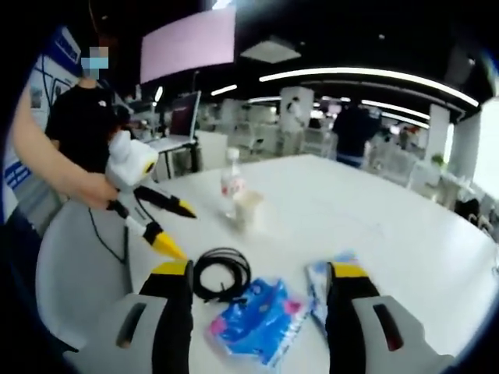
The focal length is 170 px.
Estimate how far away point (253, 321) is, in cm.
16.6
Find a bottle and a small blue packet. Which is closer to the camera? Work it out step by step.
Bottle: at (232, 181), depth ≈ 39.0 cm
Small blue packet: at (257, 329), depth ≈ 15.1 cm
Compare the depths: 15.1 < 39.0
Closer: small blue packet
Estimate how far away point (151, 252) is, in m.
0.292
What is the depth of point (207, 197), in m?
0.537
